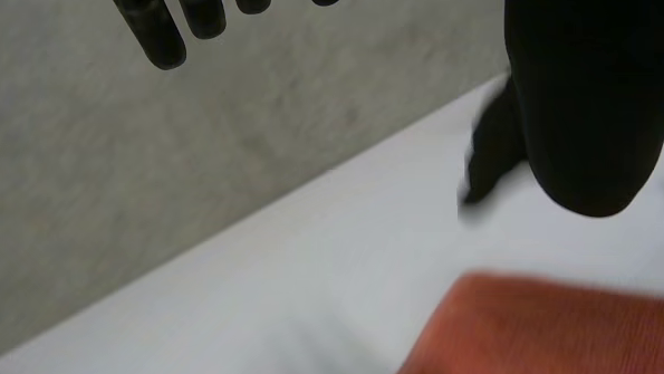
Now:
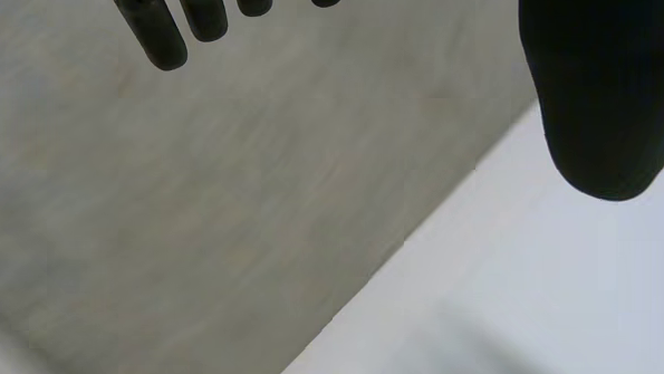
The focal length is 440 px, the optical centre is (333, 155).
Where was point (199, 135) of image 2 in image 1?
[22, 113]
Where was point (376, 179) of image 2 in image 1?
[177, 194]
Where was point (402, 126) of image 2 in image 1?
[213, 157]
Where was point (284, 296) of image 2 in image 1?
[60, 271]
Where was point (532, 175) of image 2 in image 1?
[284, 229]
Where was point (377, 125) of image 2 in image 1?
[192, 150]
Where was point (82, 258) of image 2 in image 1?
out of view
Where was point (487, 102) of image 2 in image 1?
[291, 157]
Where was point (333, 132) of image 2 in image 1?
[150, 145]
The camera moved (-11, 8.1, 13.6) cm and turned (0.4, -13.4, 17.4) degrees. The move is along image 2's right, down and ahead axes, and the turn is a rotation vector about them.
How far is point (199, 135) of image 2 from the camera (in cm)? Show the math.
Same point in image 1: (22, 113)
Lens distortion: small
With the camera's turn undone = (22, 113) rotated by (-0.4, 13.4, -17.4) degrees = (157, 190)
Disparity in y = 190 - 135 = 55 px
Pixels from centre = 190 - 155 = 35 px
Depth = (focal length · move down - pixels from centre · move ahead) / disparity = (440 · 8.1 - 35 · 13.6) / 55 = (3564 - 476) / 55 = 3088 / 55 = 56.1 cm
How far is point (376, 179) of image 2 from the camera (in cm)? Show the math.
Same point in image 1: (177, 194)
Lens distortion: small
With the camera's turn undone = (177, 194) rotated by (-0.4, 13.4, -17.4) degrees = (302, 223)
Disparity in x = 302 - 376 = -74 px
Pixels from centre = 302 - 333 = -31 px
Depth = (focal length · move right - pixels from centre · move ahead) / disparity = (440 · (-11) - (-31) · 13.6) / (-74) = (-4840 - (-421.6)) / (-74) = -4418.4 / (-74) = 59.7 cm
